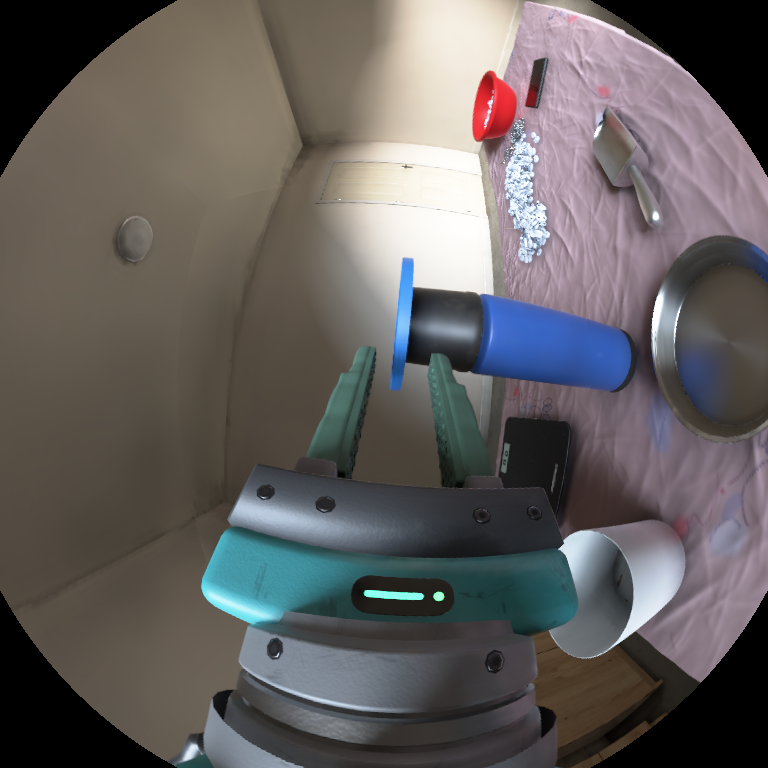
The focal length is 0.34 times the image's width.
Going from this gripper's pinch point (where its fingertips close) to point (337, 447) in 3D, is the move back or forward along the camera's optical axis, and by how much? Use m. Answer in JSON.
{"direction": "back", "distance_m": 0.082}

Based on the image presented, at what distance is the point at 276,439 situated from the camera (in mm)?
2336

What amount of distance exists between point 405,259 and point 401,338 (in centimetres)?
7.0

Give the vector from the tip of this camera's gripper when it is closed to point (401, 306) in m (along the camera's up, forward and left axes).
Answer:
(0.038, 0.005, 0.000)

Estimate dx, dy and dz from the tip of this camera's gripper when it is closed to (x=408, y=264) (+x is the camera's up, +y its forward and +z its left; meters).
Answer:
(0.076, 0.018, -0.007)

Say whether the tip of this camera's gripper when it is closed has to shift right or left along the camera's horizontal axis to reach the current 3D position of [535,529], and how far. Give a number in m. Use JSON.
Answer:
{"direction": "right", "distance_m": 0.025}

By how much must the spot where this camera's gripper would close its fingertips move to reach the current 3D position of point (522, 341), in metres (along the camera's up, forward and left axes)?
(0.021, 0.026, -0.102)

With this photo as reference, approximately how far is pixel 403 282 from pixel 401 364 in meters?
0.059

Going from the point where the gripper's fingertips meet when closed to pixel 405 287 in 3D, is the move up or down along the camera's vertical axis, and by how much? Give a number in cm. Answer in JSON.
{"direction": "up", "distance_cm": 5.3}

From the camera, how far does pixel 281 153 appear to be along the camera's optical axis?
7.344 feet

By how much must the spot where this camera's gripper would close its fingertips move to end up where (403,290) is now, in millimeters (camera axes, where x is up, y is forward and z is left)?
(50, 6, -2)

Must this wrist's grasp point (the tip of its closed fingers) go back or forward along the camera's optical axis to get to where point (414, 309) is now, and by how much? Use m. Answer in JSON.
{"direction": "forward", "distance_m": 0.031}

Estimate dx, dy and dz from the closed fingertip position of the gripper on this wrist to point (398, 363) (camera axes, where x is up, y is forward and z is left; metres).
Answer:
(0.000, 0.020, 0.002)

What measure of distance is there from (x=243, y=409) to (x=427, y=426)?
1.802m

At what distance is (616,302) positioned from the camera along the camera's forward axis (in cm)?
22.1

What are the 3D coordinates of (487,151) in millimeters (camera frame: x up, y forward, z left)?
(820, 617, -365)

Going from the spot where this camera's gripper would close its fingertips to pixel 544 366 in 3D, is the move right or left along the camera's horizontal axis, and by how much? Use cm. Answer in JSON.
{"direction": "right", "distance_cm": 13.0}

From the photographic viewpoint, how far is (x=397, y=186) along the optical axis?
2.560m

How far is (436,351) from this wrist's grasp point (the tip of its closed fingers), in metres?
0.051

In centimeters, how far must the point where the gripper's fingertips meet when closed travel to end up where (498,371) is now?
10.0
